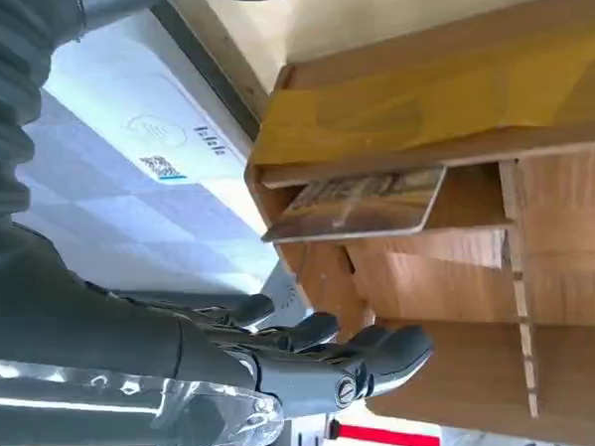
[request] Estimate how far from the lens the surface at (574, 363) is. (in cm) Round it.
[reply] It's 21 centimetres away.
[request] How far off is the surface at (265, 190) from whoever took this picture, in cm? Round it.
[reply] Looks like 19 centimetres.
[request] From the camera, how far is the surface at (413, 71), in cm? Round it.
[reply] 17 centimetres.
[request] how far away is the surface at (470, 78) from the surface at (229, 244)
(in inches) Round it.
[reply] It comes to 93 inches.
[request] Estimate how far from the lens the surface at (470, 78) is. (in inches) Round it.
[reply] Roughly 6 inches.
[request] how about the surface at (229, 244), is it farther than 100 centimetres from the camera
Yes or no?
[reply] Yes
